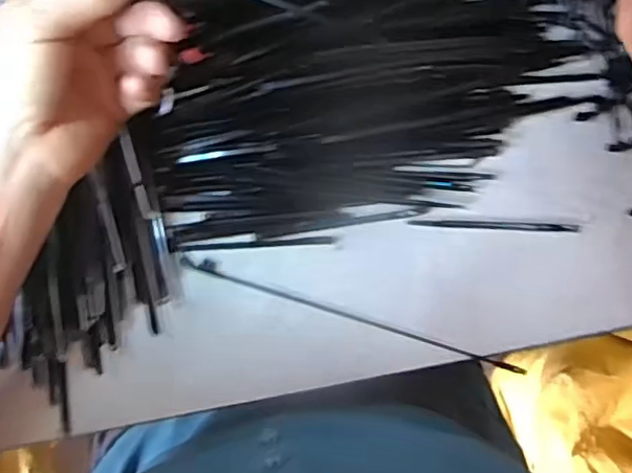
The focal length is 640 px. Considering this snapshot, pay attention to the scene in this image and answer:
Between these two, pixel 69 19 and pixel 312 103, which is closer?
pixel 69 19

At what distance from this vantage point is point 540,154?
0.37 meters

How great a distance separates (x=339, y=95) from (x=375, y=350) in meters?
0.14

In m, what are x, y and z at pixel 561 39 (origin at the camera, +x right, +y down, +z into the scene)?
(0.142, -0.114, 0.369)

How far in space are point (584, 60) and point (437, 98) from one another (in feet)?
0.29

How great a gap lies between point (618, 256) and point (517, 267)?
6.1 centimetres

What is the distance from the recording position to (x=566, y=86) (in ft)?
1.21

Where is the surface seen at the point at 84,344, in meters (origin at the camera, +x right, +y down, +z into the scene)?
(-0.126, 0.059, 0.348)

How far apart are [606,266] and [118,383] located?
28.6 cm

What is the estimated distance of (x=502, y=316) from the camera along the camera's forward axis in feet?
1.20

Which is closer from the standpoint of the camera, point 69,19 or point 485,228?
point 69,19

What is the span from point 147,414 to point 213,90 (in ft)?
0.60

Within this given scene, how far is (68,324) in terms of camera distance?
13.64 inches

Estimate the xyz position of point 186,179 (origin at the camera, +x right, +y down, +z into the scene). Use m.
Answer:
(-0.071, -0.031, 0.351)

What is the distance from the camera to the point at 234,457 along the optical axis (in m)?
0.32

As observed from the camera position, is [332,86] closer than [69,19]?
No

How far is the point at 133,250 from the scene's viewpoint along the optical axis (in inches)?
13.66

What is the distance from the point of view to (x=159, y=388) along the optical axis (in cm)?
35.4

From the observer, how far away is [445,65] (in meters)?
0.37

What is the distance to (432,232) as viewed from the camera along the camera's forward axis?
1.192ft

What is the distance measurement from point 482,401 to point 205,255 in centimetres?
29.2
